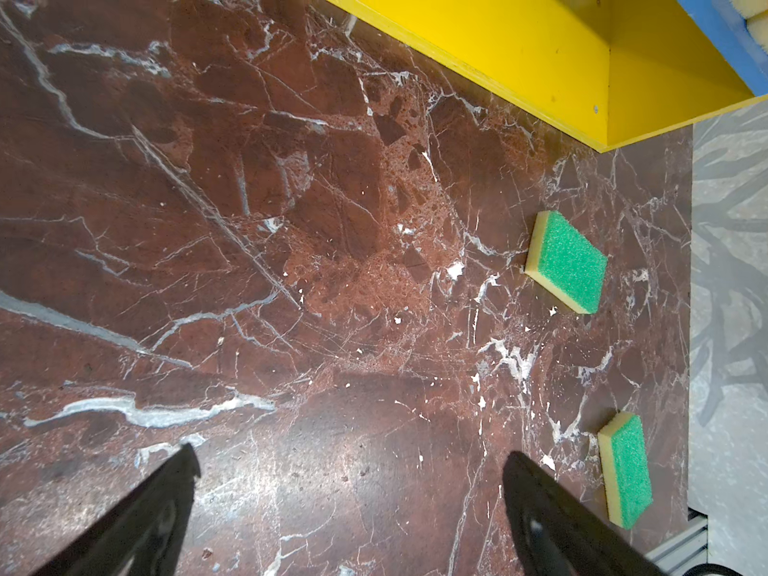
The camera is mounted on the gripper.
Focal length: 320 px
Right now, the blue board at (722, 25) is 38.2 cm from the gripper tips.
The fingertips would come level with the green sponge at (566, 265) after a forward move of 25.8 cm.
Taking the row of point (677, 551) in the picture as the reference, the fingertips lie above it.
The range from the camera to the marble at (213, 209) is 20.2 cm.
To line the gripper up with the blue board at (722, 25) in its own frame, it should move 27.3 cm to the right and 14.1 cm up.
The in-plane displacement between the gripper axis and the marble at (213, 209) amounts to 8.3 cm to the left and 3.7 cm up.
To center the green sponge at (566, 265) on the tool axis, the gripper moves 23.7 cm to the right and 5.0 cm down.
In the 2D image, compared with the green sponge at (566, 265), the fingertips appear lower.
